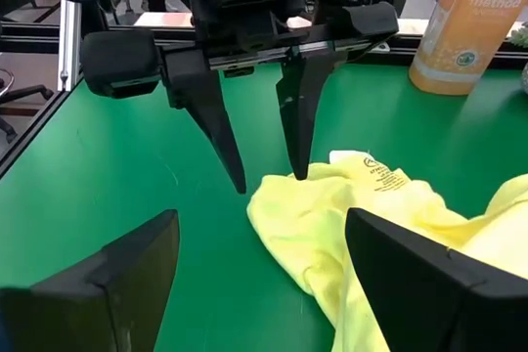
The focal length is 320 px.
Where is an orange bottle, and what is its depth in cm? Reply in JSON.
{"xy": [470, 23], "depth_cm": 34.8}
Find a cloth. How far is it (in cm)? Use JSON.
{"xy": [296, 208], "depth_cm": 25.3}
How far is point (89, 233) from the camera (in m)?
0.27
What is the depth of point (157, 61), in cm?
16.9
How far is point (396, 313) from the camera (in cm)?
7.9
